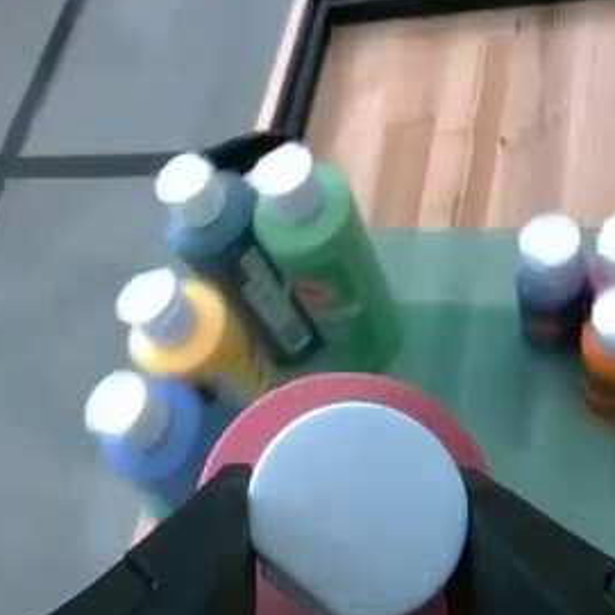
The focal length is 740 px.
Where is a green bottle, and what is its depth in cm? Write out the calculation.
Pixel: (309, 225)
Opposite edges: (286, 276), (371, 242)
Size in the image = √((371 − 286)² + (276 − 242)²) = 92 px
Physical size ≈ 4.6 cm
Depth = focal length × physical size / size in the image = 740 × 4.6 / 92 = 37.0 cm
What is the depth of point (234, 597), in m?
0.084
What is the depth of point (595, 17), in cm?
51.4
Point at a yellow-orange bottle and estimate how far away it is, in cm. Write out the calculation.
Pixel: (189, 343)
Opposite edges: (180, 378), (214, 289)
Size in the image = √((214 − 180)² + (378 − 289)²) = 95 px
Physical size ≈ 4.5 cm
Depth = focal length × physical size / size in the image = 740 × 4.5 / 95 = 35.1 cm
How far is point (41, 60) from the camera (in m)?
2.146
